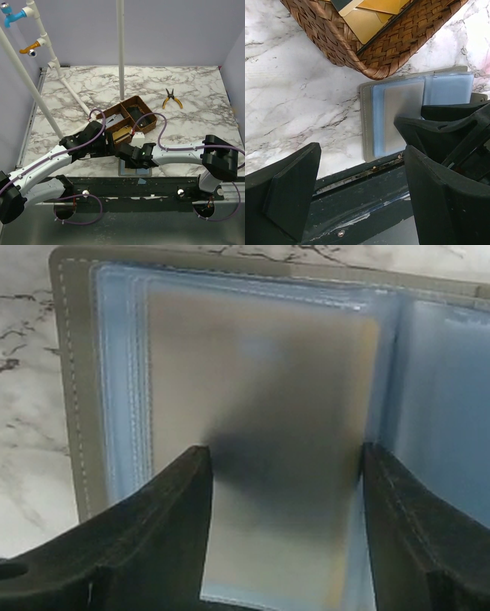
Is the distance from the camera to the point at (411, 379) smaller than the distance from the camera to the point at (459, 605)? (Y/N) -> N
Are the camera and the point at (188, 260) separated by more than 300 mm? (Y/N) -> N
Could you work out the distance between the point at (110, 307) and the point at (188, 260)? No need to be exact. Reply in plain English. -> About 22 mm apart.
